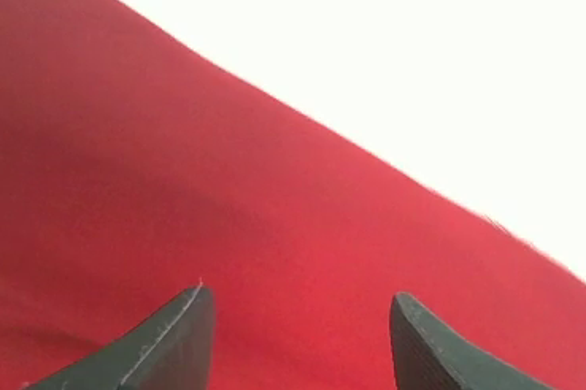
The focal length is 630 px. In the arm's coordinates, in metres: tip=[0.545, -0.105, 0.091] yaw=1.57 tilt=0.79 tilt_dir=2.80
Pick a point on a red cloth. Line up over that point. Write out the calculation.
Red cloth: pixel (30, 165)
Where the gripper would land: (232, 254)
Gap right in the picture ≈ -0.063 m
Gap up in the picture ≈ 0.032 m
Picture right, in the arm's axes = (cos(yaw), sin(yaw)) = (cos(1.57), sin(1.57)) = (0.001, 1.000)
Picture up, in the arm's axes = (-sin(yaw), cos(yaw)) = (-1.000, 0.001)
Move = gap right · picture right + gap up · picture up = -0.063 · (0.001, 1.000) + 0.032 · (-1.000, 0.001) = (-0.032, -0.063) m
Goal = tip + move = (0.545, -0.105) + (-0.032, -0.063) = (0.513, -0.168) m
Distance to move = √((-0.032)² + (-0.063)²) = 0.071 m
Lined up before moving (within 0.02 m)? 0.071 ≥ 0.02, so no
